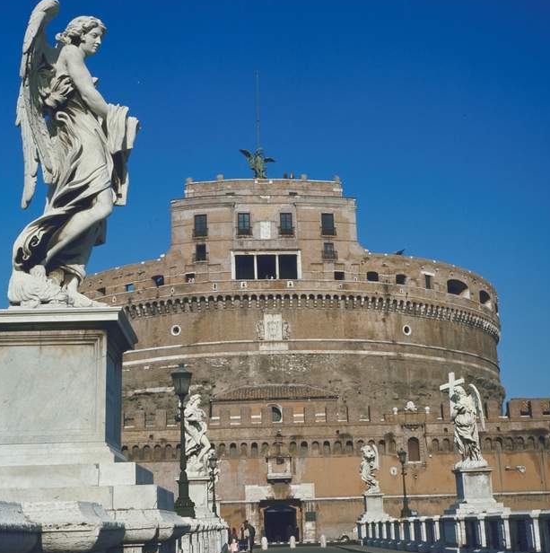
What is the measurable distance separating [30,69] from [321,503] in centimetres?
4168

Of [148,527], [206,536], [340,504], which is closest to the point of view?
[148,527]

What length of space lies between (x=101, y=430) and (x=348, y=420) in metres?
43.4

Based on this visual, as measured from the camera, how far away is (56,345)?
183 inches

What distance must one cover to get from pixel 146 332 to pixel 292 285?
34.0ft

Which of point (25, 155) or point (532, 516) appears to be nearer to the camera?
point (25, 155)

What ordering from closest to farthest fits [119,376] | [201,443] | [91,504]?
[91,504] → [119,376] → [201,443]

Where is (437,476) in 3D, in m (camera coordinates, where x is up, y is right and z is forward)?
(-10.89, 8.86, 45.76)

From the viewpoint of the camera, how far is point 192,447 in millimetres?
20424

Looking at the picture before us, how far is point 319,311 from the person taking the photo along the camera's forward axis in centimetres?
5487

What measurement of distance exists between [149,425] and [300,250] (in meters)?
16.5

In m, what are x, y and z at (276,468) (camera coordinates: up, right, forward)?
(-10.32, 0.10, 45.16)

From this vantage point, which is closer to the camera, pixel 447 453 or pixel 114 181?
pixel 114 181

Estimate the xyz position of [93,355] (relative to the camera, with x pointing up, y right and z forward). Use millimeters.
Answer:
(-435, -1004, 4644)

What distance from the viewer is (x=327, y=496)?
4467 centimetres

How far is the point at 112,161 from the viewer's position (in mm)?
5541

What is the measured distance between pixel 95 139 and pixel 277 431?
4144 cm

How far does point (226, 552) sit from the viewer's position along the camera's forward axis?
2879cm

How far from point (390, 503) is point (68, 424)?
42.3 m

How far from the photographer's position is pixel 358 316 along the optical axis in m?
55.5

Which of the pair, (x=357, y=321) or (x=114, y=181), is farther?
(x=357, y=321)

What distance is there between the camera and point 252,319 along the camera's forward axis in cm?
5422

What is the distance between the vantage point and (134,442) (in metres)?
45.7
